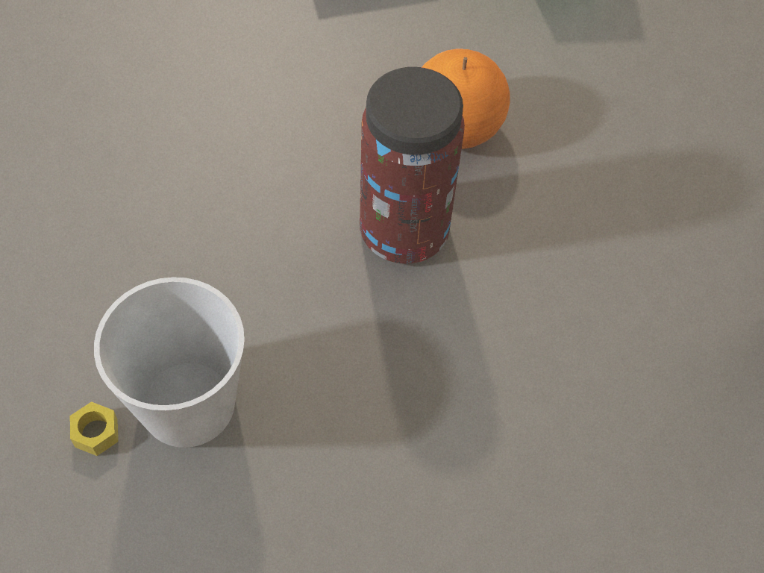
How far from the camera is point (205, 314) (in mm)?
655

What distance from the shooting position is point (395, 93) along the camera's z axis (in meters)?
0.643

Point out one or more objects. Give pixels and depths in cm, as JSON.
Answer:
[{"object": "cup", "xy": [173, 358], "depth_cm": 69.2}]

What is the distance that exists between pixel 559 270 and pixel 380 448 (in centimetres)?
17.3

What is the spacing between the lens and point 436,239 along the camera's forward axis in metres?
0.724

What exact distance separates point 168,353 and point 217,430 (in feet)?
0.189

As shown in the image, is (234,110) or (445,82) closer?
(445,82)

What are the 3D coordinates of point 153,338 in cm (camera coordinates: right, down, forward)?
(-13.6, 3.1, 66.9)

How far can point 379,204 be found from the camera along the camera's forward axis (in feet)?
2.256

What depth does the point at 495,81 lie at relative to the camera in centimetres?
74.9

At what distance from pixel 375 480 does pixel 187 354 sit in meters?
0.139

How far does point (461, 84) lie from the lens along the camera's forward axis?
741 millimetres

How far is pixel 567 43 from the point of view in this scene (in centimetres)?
84.3

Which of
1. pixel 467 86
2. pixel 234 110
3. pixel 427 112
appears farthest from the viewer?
pixel 234 110

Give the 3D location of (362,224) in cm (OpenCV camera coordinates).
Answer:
(-1.3, -4.0, 73.3)

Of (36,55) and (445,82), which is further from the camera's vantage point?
(36,55)

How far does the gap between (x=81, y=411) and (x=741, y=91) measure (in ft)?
1.690

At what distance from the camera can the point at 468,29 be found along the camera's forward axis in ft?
2.779
